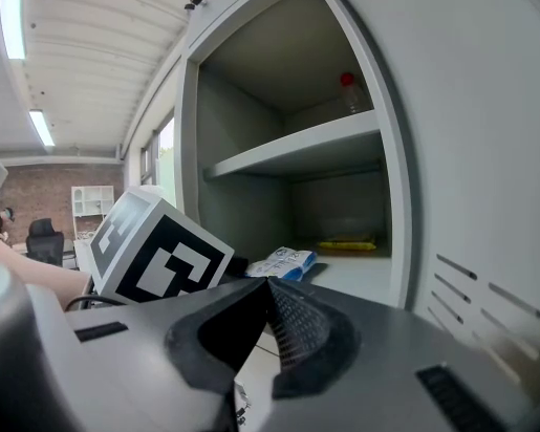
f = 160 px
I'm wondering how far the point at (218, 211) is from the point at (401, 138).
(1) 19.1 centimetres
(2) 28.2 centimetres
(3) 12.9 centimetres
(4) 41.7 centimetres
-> 2
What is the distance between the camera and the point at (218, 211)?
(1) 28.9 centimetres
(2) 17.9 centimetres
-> 1
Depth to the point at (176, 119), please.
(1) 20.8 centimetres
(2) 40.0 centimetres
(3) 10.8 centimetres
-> 1
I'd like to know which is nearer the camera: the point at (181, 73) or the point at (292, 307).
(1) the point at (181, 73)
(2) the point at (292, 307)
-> 2
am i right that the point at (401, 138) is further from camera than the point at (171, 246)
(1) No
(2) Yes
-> 1
